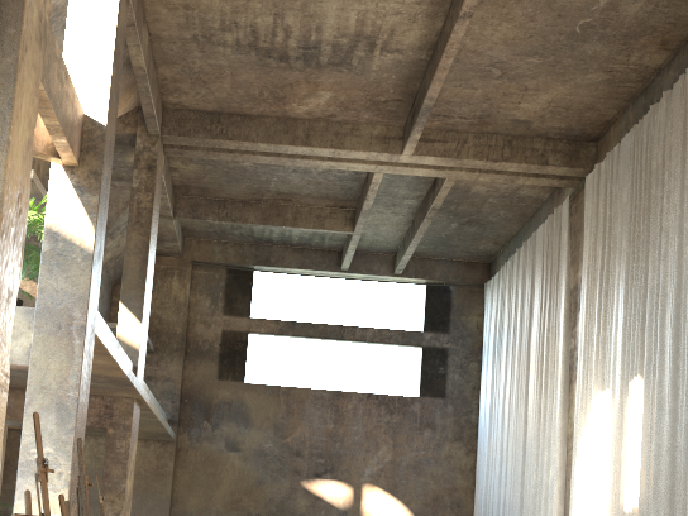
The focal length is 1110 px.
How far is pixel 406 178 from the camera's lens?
24284 mm

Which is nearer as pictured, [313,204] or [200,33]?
[200,33]

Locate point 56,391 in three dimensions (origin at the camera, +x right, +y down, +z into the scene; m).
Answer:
(-3.30, 1.52, 12.47)

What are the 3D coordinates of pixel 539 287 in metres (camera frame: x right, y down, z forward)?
(4.12, 0.67, 24.16)

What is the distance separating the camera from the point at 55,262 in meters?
12.8

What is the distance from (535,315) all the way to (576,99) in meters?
5.90

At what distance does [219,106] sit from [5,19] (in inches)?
583

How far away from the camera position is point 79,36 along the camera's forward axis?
1356 centimetres

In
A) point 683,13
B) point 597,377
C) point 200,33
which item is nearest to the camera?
point 683,13

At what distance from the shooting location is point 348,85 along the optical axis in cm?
1974

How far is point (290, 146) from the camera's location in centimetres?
2117

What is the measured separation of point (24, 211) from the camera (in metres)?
6.50

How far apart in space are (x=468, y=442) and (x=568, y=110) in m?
11.9

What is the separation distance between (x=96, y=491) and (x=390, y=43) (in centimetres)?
1542

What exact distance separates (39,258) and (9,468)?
15673mm

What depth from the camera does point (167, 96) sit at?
20621 millimetres

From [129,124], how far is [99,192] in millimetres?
8183

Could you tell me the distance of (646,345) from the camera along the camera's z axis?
17052mm

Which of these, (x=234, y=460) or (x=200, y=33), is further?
(x=234, y=460)

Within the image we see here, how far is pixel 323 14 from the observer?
1727 cm

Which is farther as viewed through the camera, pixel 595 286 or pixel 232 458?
pixel 232 458

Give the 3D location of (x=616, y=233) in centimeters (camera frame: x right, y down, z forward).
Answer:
(454, -37, 1931)

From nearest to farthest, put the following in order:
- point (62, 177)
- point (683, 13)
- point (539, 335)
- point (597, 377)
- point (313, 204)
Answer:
1. point (62, 177)
2. point (683, 13)
3. point (597, 377)
4. point (539, 335)
5. point (313, 204)
